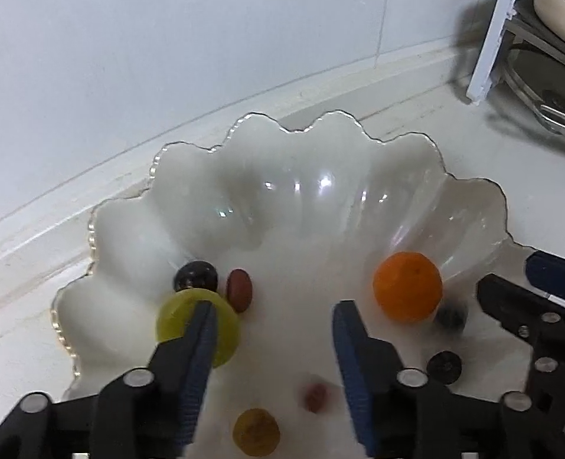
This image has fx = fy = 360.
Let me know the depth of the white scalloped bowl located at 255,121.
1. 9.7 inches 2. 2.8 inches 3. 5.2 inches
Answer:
1
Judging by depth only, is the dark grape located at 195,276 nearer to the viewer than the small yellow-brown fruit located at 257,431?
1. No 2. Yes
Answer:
1
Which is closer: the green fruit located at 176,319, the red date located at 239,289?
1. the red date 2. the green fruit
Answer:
2
